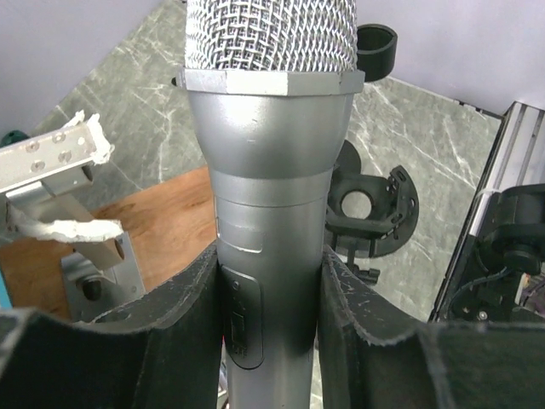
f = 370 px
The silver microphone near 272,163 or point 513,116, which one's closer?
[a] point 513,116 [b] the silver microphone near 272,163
[b] the silver microphone near 272,163
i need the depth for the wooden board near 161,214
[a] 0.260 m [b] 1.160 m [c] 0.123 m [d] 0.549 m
[d] 0.549 m
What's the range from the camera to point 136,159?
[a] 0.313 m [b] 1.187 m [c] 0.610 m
[c] 0.610 m
